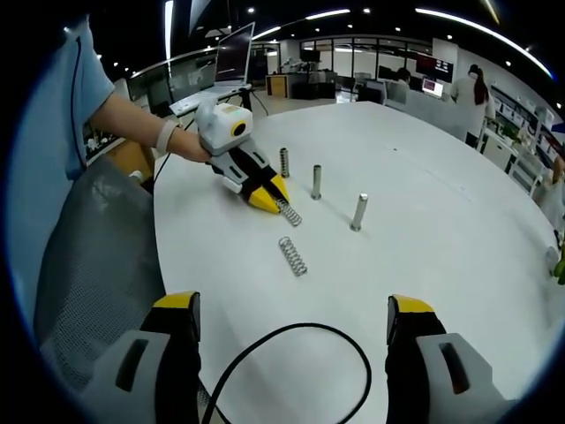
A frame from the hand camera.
### Can you tell me which is farther away, the point at (256, 121) or the point at (144, 312)?
the point at (256, 121)

### Can you tell me which is farther away, the point at (289, 265) or the point at (425, 208)?
the point at (425, 208)

### Can you tell me which is farther away, the point at (361, 290) or the point at (285, 371)?
the point at (361, 290)

### Find the distance between the point at (144, 312) and the point at (415, 284).
roughly 0.362m

